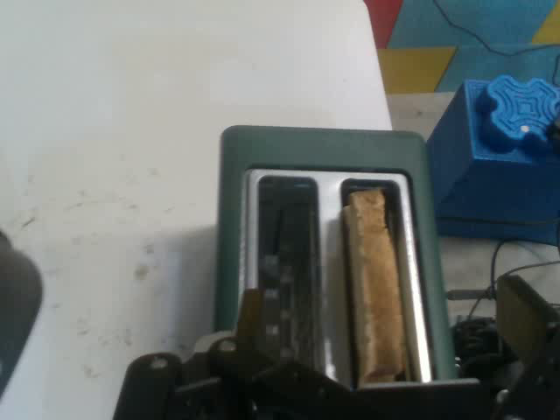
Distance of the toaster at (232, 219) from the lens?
About 29.9 centimeters.
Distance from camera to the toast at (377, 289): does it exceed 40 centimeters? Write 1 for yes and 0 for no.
0
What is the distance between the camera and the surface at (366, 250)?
About 23.7 centimeters.
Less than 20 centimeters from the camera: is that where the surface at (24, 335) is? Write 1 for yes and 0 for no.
0
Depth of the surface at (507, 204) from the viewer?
About 94.0 centimeters.
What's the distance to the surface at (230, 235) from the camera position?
About 29.5 centimeters.
